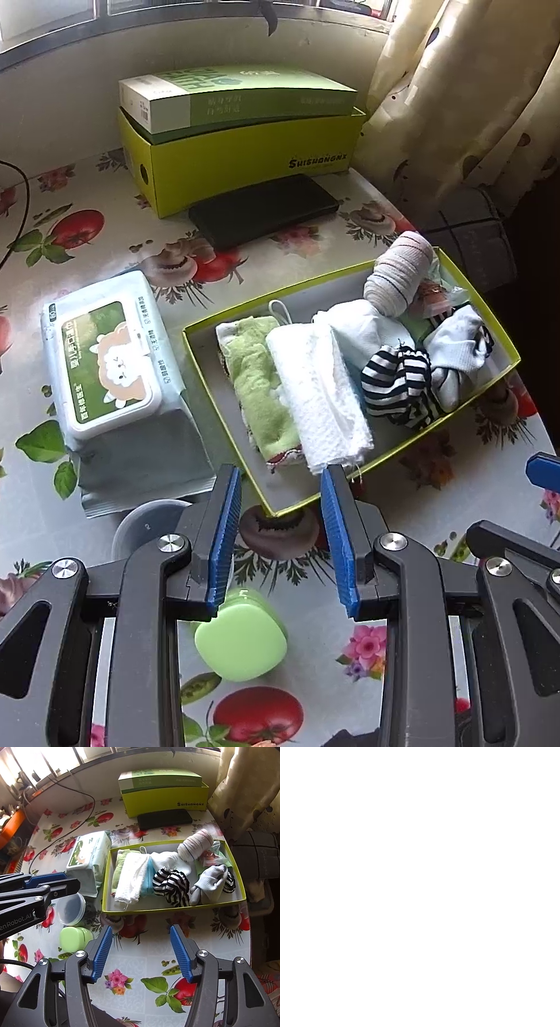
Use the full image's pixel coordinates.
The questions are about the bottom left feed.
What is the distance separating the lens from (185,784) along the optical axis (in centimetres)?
28.6

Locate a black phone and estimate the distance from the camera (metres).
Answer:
[164, 819], 0.355 metres

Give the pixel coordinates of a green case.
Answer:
[74,938]

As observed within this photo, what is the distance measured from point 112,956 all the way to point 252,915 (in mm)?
669

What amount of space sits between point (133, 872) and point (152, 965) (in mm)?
172

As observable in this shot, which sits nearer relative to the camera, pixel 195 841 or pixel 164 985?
pixel 164 985

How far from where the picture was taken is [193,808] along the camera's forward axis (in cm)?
36.5

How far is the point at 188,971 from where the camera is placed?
67 mm

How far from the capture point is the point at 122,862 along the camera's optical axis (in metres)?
0.27

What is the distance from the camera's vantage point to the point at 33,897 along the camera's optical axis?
0.08 metres

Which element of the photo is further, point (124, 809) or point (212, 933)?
point (124, 809)

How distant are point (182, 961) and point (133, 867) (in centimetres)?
18.0

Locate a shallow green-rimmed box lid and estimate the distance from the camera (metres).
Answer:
[183, 909], 0.217 metres

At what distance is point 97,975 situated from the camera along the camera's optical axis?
6.8 centimetres

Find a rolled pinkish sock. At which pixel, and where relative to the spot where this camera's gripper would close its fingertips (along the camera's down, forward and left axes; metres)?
(196, 847), offset (-0.122, 0.109, -0.110)

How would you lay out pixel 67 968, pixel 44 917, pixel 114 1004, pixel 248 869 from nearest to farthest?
pixel 67 968
pixel 44 917
pixel 114 1004
pixel 248 869

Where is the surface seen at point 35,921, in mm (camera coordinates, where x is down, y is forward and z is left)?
(25, 74, 79)

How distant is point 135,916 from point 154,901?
47 millimetres

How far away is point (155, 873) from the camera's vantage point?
0.821 ft

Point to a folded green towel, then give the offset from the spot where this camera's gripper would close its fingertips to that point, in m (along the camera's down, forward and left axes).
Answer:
[119, 872], offset (-0.072, 0.130, 0.042)

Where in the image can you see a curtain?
(259,790)

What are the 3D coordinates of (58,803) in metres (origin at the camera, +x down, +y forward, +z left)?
(-0.415, 0.462, 0.397)

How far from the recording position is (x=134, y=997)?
0.614 ft
